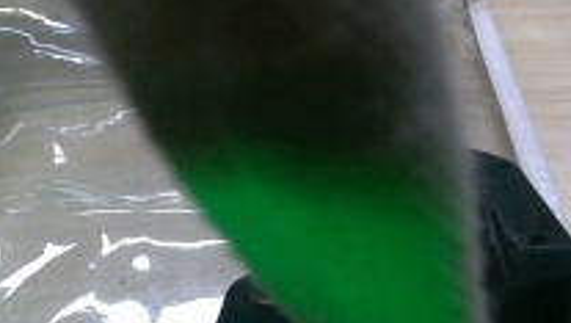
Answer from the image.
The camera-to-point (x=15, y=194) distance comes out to 23.0 centimeters.
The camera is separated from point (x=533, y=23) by 25.3 centimeters.
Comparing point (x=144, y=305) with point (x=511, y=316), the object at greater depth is point (x=144, y=305).
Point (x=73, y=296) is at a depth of 20.3 centimeters.
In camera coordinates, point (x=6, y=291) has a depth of 20.7 centimeters.
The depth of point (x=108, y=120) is 24.6 centimeters.
